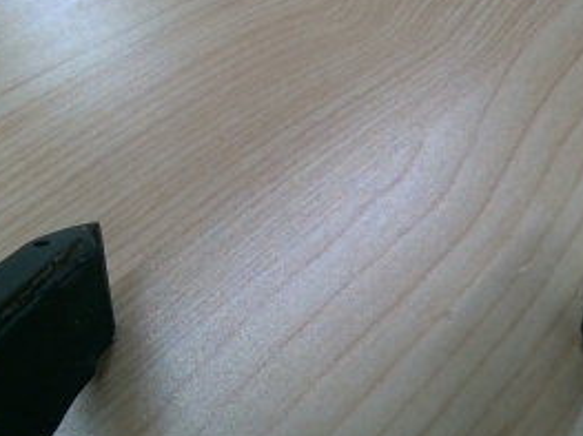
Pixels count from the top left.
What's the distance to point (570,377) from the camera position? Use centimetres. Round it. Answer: 9 cm
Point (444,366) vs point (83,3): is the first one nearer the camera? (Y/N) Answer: Y
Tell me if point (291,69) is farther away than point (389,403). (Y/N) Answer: Y
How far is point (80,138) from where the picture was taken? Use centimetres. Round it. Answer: 12 cm
